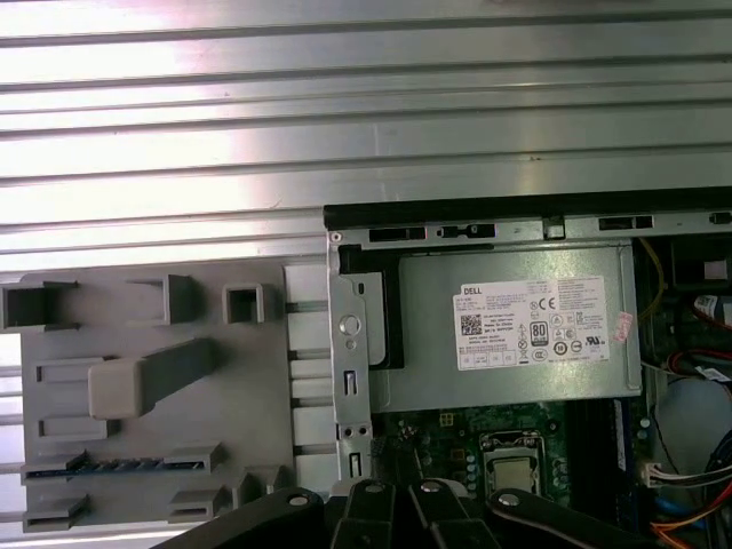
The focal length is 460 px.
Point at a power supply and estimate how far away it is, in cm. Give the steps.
Pixel: (515, 332)
Edges: (403, 331), (621, 316)
Size in the image = √((621 − 403)² + (331 − 316)²) = 219 px
Actual size ≈ 11.0 cm
Depth = focal length × actual size ÷ size in the image = 460 × 11.0 ÷ 219 = 23.1 cm
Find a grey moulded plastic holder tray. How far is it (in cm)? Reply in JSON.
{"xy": [150, 379], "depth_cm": 24.8}
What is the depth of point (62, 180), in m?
0.381
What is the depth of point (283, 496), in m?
0.108
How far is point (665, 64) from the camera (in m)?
0.392
